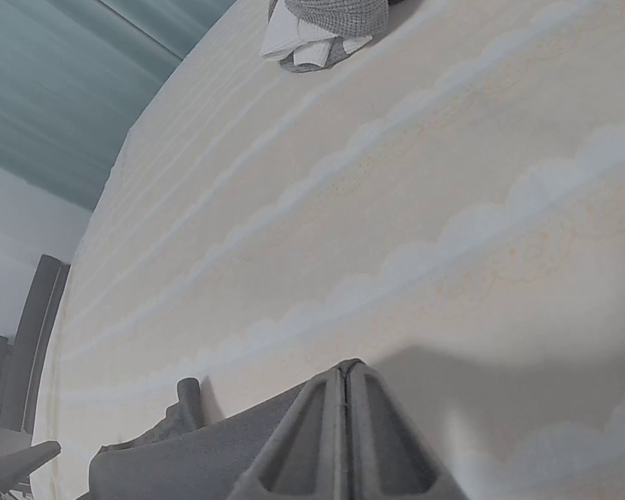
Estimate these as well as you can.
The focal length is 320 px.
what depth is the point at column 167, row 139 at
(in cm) 54.0 cm
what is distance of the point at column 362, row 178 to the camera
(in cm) 15.5 cm
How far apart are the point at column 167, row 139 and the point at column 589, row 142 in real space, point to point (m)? 0.609 m
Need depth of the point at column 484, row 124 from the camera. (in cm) 11.4 cm
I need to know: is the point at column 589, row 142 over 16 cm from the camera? no
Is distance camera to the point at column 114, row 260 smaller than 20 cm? no
